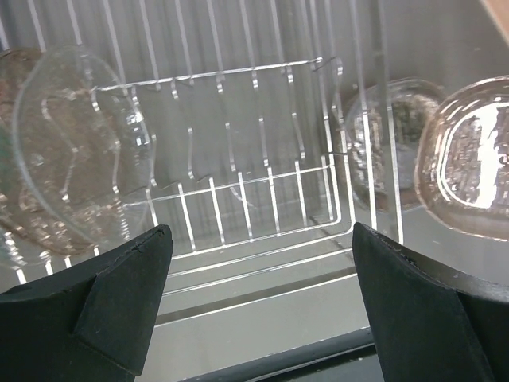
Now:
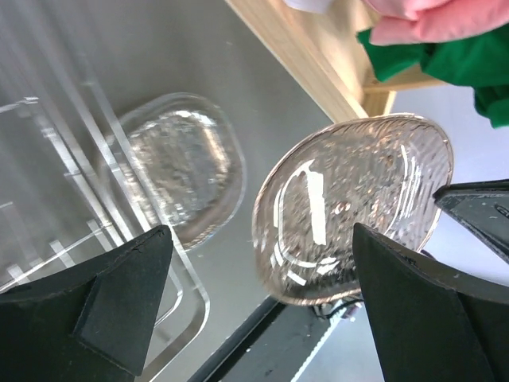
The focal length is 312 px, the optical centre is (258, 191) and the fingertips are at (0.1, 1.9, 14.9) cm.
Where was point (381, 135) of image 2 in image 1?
out of view
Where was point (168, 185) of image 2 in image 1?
[384, 155]
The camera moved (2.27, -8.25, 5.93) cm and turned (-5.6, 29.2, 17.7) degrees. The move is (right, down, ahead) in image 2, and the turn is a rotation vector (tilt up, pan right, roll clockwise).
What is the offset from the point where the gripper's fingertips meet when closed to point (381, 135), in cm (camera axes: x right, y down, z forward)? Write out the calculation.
Match in image 1: out of view, so can't triangulate
Depth by eye ≈ 18.8 cm
Right of the camera = (x - centre x) × depth / focal length = (381 - 258) × 18.8 / 312 = 7.4 cm
Down from the camera = (y - centre y) × depth / focal length = (135 - 191) × 18.8 / 312 = -3.4 cm
Offset = (right, down, depth) - fingertips = (7.4, -3.4, 18.8) - (0.1, 1.9, 14.9) = (7.3, -5.3, 3.9) cm
Between the fingers? no
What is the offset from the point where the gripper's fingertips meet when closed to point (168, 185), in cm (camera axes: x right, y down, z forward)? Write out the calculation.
Match in image 1: (384, 155)
Lens distortion: small
With the camera's turn undone = (384, 155) rotated by (5.6, -29.2, -17.7) degrees = (201, 115)
Parallax in y = 115 - 185 = -70 px
Pixels from centre = 115 - 191 = -76 px
Depth = (focal length × move down - pixels from centre × move ahead) / parallax = (312 × (-8.25) - (-76) × 5.93) / (-70) = (-2574 - (-450.68)) / (-70) = -2123.32 / (-70) = 30.3 cm
Right of the camera = (x - centre x) × depth / focal length = (168 - 258) × 30.3 / 312 = -8.7 cm
Down from the camera = (y - centre y) × depth / focal length = (185 - 191) × 30.3 / 312 = -0.6 cm
Offset = (right, down, depth) - fingertips = (-8.7, -0.6, 30.3) - (0.1, 1.9, 14.9) = (-8.8, -2.5, 15.4) cm
Between the fingers? no
